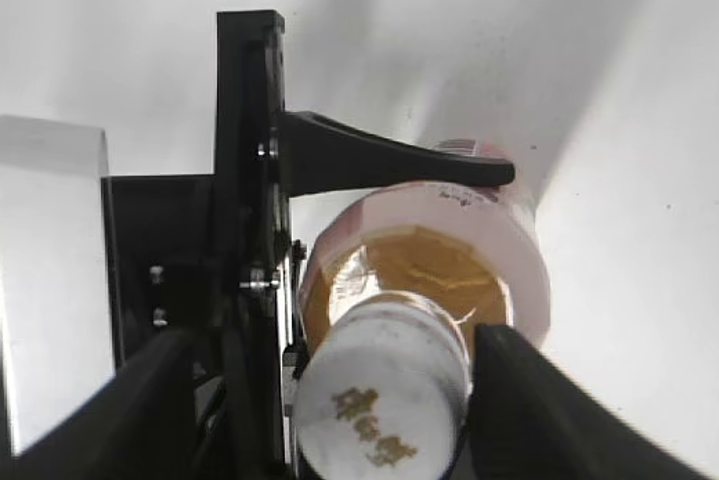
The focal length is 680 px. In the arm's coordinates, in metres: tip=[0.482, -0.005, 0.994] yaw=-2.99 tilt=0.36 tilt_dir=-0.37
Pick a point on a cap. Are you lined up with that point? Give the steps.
Cap: pixel (382, 418)
Going straight down, the gripper lands at: (334, 377)
Offset right in the picture: about 0.011 m
Offset up in the picture: about -0.004 m
Picture right, in the arm's axes = (cos(yaw), sin(yaw)) = (cos(-2.99), sin(-2.99)) = (-0.989, -0.151)
Picture up, in the arm's axes = (-sin(yaw), cos(yaw)) = (0.151, -0.989)
Move = offset right * picture right + offset up * picture up = 0.011 * (-0.989, -0.151) + (-0.004) * (0.151, -0.989) = (-0.011, 0.002) m
Goal = tip + move = (0.482, -0.005) + (-0.011, 0.002) = (0.471, -0.003) m
Distance to move = sqrt((-0.011)^2 + 0.002^2) = 0.011 m
Lined up (within 0.02 m)? 0.011 < 0.02, so yes
